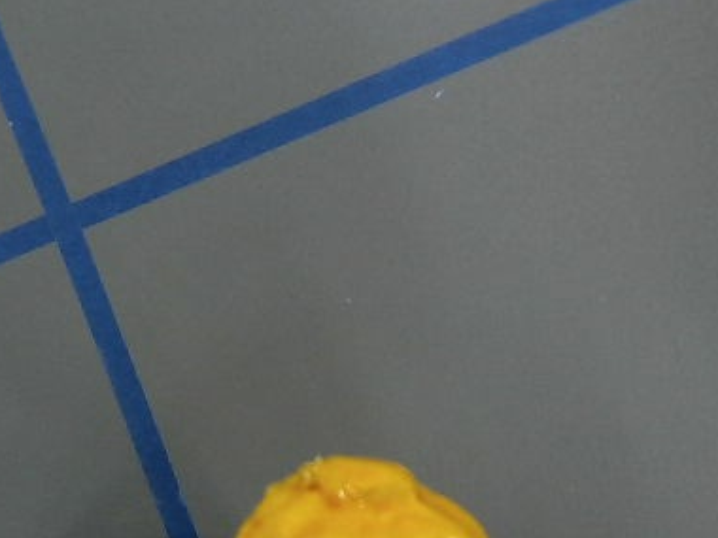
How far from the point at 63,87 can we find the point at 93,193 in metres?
0.04

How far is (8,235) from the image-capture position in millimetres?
297

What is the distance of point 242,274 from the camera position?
0.960ft

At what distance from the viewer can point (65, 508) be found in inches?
11.61

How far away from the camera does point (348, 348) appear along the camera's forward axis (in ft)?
0.95

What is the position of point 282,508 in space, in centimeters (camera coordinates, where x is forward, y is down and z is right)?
(14.8, 4.1, -1.3)

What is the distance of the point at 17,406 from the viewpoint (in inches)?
11.67

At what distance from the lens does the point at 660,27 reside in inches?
11.29

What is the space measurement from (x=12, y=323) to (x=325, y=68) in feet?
0.46

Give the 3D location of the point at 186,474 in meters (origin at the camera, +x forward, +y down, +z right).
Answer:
(0.293, 0.071, -0.059)

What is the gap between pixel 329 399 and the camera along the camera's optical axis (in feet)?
0.95

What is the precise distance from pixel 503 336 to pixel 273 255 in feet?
0.26

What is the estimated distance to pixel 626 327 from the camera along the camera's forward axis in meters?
0.29

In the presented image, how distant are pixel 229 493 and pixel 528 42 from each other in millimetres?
179

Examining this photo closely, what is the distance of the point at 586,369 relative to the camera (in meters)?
0.29

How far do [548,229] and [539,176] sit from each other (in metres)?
0.02

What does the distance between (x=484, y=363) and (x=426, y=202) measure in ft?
0.18

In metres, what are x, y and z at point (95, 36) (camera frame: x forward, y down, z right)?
(0.296, -0.080, -0.091)
